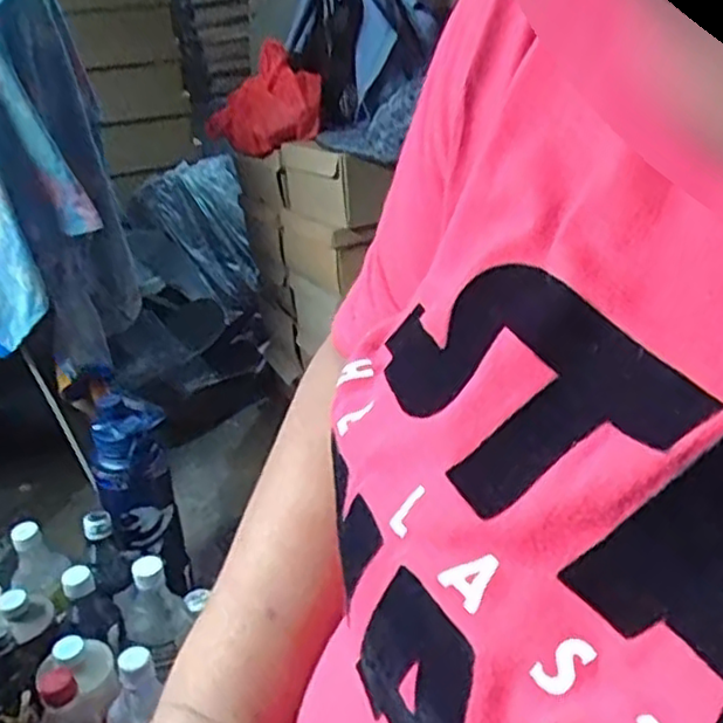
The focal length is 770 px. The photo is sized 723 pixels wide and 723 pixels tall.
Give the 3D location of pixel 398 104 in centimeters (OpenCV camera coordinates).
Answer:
(5.1, -35.4, 106.2)

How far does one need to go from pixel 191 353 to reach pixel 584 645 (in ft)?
4.342

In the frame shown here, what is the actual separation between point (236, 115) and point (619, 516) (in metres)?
1.127

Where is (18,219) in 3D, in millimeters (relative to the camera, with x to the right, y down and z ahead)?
(-384, -159, 861)

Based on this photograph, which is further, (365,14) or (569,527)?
(365,14)

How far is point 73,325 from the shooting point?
1005 mm

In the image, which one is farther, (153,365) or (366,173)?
(153,365)

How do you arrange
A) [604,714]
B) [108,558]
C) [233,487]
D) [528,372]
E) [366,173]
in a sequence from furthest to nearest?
[233,487], [366,173], [108,558], [528,372], [604,714]

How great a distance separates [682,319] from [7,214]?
0.854 meters

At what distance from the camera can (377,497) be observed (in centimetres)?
19.4

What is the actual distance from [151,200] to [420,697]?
163.8 cm

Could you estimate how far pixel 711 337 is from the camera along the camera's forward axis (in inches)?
6.14

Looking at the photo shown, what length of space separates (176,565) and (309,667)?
0.779 metres

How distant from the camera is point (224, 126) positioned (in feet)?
3.865

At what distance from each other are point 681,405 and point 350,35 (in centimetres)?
111.5

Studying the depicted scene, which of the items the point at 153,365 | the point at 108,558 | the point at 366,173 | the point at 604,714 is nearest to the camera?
the point at 604,714

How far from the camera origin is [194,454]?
1.288 meters

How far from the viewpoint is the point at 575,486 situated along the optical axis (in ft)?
0.507

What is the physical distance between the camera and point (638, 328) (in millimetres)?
169

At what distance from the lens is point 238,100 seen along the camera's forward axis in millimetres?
1188

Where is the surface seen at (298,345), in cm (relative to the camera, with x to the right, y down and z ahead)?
(-10.6, -2.7, 130.2)

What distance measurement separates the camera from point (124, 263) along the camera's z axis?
1.083 meters

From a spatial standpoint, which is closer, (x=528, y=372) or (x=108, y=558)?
(x=528, y=372)
